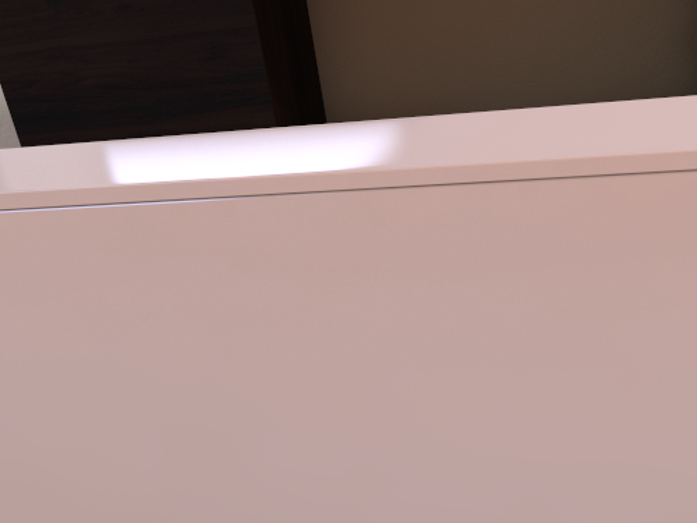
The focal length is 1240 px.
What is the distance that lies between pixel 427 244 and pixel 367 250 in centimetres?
4

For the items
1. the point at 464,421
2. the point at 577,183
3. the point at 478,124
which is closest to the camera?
the point at 577,183

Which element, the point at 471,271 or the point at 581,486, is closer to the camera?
the point at 471,271

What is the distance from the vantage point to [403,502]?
1.02 metres

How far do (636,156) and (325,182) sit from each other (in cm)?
21

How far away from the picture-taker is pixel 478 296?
2.99ft

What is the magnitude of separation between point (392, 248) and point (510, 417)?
6.8 inches

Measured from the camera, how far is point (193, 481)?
1043 millimetres

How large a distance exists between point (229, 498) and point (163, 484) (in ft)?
0.19

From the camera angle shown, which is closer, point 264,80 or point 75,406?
point 75,406

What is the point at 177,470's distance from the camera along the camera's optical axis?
1040 mm

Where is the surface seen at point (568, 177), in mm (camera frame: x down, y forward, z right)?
(-55, 854, 147)

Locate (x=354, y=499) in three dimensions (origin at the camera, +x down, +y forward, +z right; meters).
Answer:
(0.20, 1.02, 0.01)

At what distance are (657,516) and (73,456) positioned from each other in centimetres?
49

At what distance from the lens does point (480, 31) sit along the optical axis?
2.12m

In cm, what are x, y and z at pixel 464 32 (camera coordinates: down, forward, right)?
(-38, 212, 19)

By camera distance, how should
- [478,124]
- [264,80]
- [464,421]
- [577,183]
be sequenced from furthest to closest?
[264,80] > [464,421] > [478,124] > [577,183]

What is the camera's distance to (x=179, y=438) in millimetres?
1025

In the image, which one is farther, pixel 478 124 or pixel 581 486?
pixel 581 486

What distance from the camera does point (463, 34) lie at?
6.96 ft

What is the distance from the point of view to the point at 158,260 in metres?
0.93

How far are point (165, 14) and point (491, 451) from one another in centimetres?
100

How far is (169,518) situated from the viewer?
1.06m
